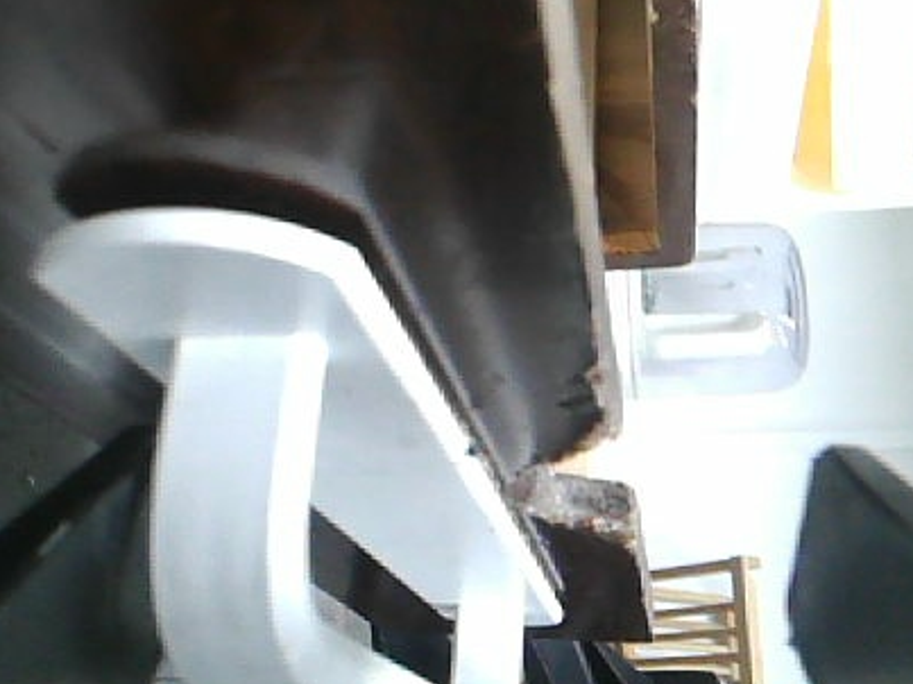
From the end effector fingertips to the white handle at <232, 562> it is 27 mm.
